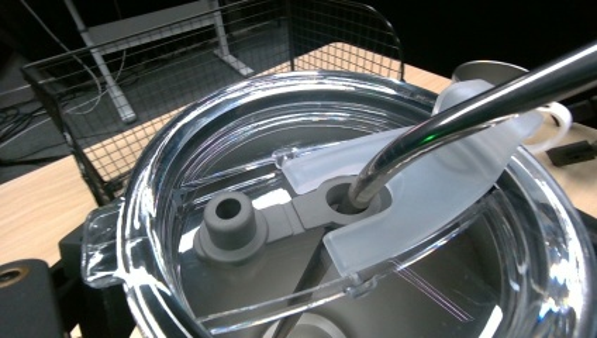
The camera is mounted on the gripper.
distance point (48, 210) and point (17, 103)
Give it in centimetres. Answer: 218.6 cm
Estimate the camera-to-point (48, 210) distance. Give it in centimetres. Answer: 37.3 cm
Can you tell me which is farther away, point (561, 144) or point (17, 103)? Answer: point (17, 103)
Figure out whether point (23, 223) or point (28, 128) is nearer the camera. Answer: point (23, 223)
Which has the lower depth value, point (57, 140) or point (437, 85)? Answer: point (437, 85)
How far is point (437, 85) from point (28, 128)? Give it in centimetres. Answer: 214.7 cm
